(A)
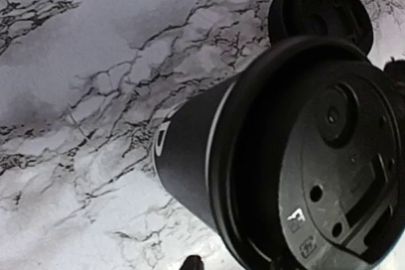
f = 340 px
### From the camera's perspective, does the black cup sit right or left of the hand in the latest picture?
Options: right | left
right

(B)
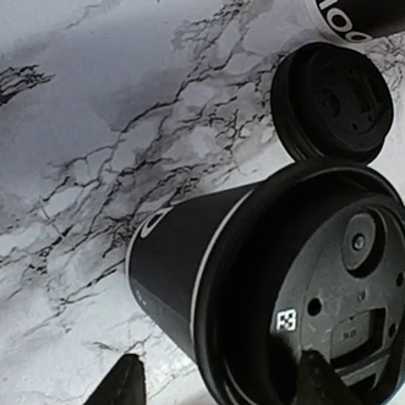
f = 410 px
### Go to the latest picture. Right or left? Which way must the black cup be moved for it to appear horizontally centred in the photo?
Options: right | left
left

